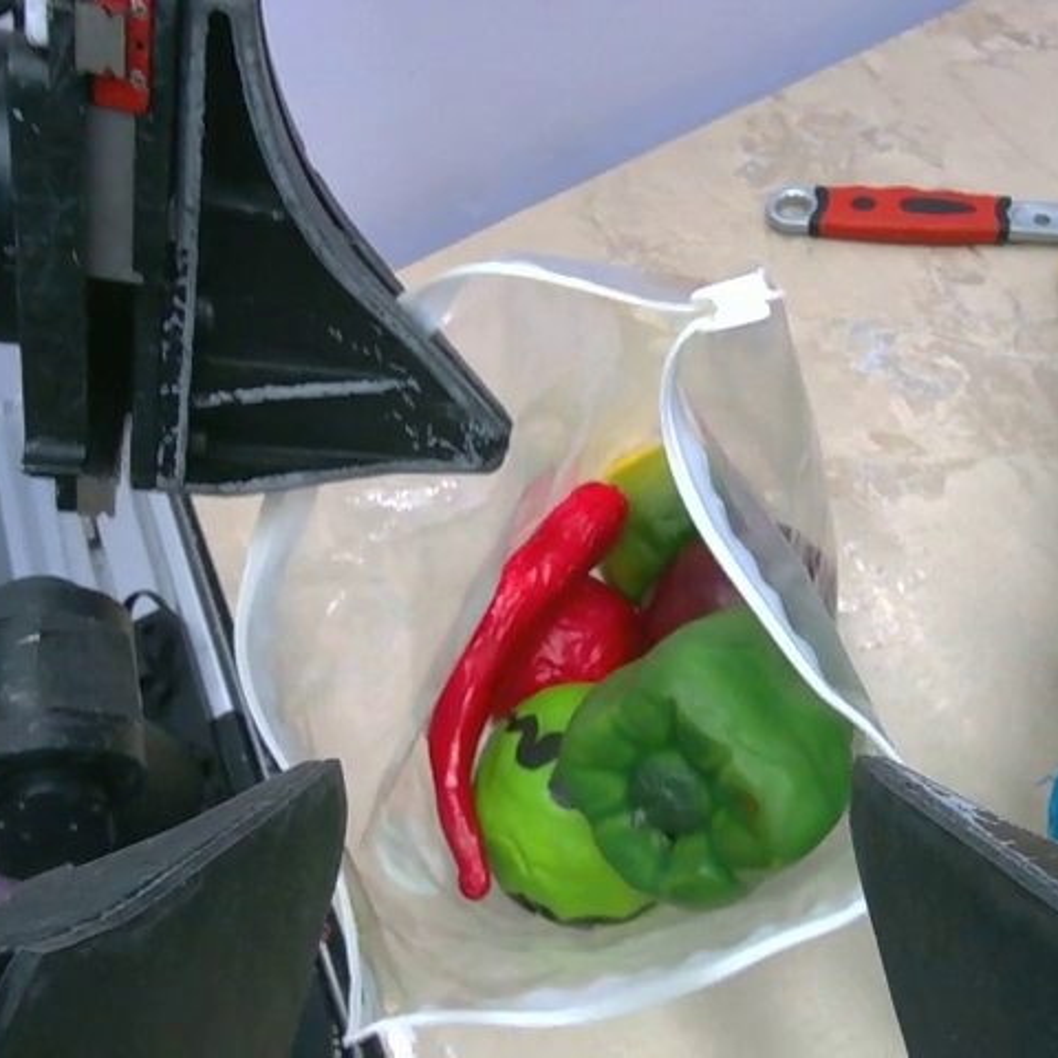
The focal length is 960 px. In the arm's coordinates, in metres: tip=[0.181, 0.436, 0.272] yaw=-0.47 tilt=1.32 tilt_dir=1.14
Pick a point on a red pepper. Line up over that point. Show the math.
Red pepper: at (585, 640)
Where the gripper would land: (700, 1006)
Error right in the image ≈ -0.030 m
Error up in the image ≈ 0.117 m
Image right, in the arm's axes = (cos(yaw), sin(yaw)) = (cos(-0.47), sin(-0.47)) = (0.892, -0.453)
Image up, in the arm's axes = (-sin(yaw), cos(yaw)) = (0.453, 0.892)
Move = error right × image right + error up × image up = -0.030 × (0.892, -0.453) + 0.117 × (0.453, 0.892) = (0.026, 0.118) m
New position = tip + move = (0.181, 0.436) + (0.026, 0.118) = (0.207, 0.554) m
Length of the move = √(0.026² + 0.118²) = 0.121 m
Lined up already (within 0.02 m)? 0.121 ≥ 0.02, so no
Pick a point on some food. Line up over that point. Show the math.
Food: at (558, 880)
Where the gripper would land: (700, 1006)
Error right in the image ≈ -0.036 m
Error up in the image ≈ 0.025 m
Image right, in the arm's axes = (cos(yaw), sin(yaw)) = (cos(-0.47), sin(-0.47)) = (0.892, -0.453)
Image up, in the arm's axes = (-sin(yaw), cos(yaw)) = (0.453, 0.892)
Move = error right × image right + error up × image up = -0.036 × (0.892, -0.453) + 0.025 × (0.453, 0.892) = (-0.021, 0.039) m
New position = tip + move = (0.181, 0.436) + (-0.021, 0.039) = (0.160, 0.475) m
Length of the move = √((-0.021)² + 0.039²) = 0.044 m
Lined up already (within 0.02 m)? 0.044 ≥ 0.02, so no
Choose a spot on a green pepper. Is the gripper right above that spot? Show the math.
Green pepper: at (708, 750)
Where the gripper would land: (700, 1006)
Error right in the image ≈ 0.016 m
Error up in the image ≈ 0.039 m
Image right, in the arm's axes = (cos(yaw), sin(yaw)) = (cos(-0.47), sin(-0.47)) = (0.892, -0.453)
Image up, in the arm's axes = (-sin(yaw), cos(yaw)) = (0.453, 0.892)
Move = error right × image right + error up × image up = 0.016 × (0.892, -0.453) + 0.039 × (0.453, 0.892) = (0.032, 0.028) m
New position = tip + move = (0.181, 0.436) + (0.032, 0.028) = (0.213, 0.464) m
Length of the move = √(0.032² + 0.028²) = 0.043 m
Lined up (within 0.02 m)? 0.043 ≥ 0.02, so no
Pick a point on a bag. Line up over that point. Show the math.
Bag: at (695, 391)
Where the gripper would land: (700, 1006)
Error right in the image ≈ 0.021 m
Error up in the image ≈ 0.099 m
Image right, in the arm's axes = (cos(yaw), sin(yaw)) = (cos(-0.47), sin(-0.47)) = (0.892, -0.453)
Image up, in the arm's axes = (-sin(yaw), cos(yaw)) = (0.453, 0.892)
Move = error right × image right + error up × image up = 0.021 × (0.892, -0.453) + 0.099 × (0.453, 0.892) = (0.064, 0.079) m
New position = tip + move = (0.181, 0.436) + (0.064, 0.079) = (0.245, 0.515) m
Length of the move = √(0.064² + 0.079²) = 0.102 m
Lined up already (within 0.02 m)? 0.102 ≥ 0.02, so no
